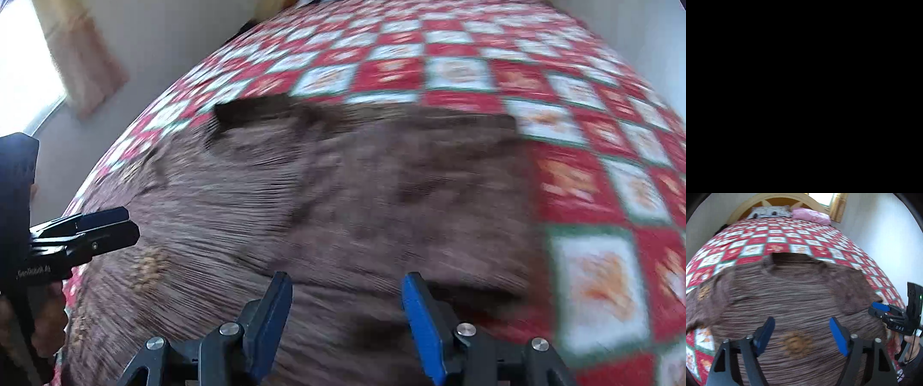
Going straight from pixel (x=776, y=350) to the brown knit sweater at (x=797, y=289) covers 135 mm.
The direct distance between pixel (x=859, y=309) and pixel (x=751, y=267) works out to 313 mm.
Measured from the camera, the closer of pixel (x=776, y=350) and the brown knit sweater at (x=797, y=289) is pixel (x=776, y=350).
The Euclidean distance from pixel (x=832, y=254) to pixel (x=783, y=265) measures 252 mm.
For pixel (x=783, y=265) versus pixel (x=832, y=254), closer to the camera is pixel (x=783, y=265).
